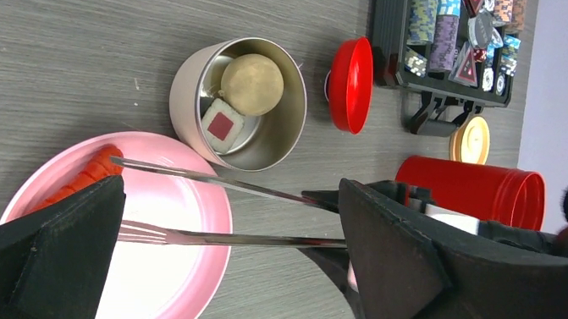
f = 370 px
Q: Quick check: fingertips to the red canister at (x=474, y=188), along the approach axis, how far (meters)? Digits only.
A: 0.17
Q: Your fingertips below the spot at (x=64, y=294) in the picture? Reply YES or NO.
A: NO
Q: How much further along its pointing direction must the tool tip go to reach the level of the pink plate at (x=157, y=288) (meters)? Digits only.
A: 0.03
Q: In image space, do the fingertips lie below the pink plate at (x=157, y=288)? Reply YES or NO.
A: NO
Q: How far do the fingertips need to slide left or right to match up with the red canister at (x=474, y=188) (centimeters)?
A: right by 31
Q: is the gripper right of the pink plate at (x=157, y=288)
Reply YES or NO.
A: YES
